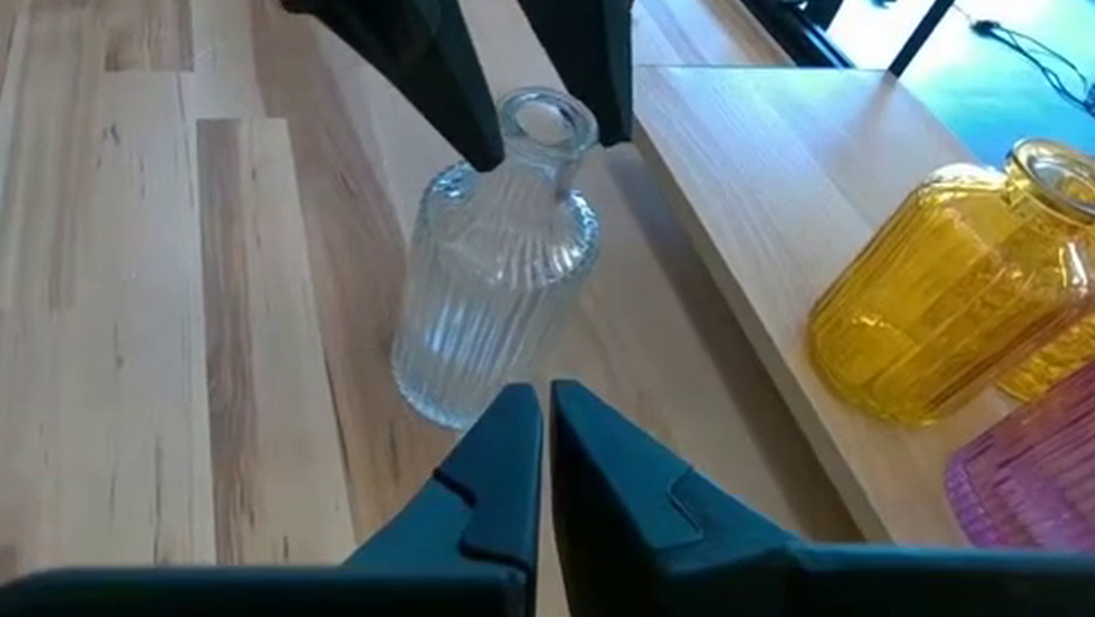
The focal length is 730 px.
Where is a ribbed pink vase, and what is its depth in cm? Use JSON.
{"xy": [1064, 479], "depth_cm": 21.1}
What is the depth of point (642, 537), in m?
0.062
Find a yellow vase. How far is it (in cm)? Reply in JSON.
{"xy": [979, 276], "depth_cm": 21.8}
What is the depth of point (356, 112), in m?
0.388
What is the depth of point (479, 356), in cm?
23.8
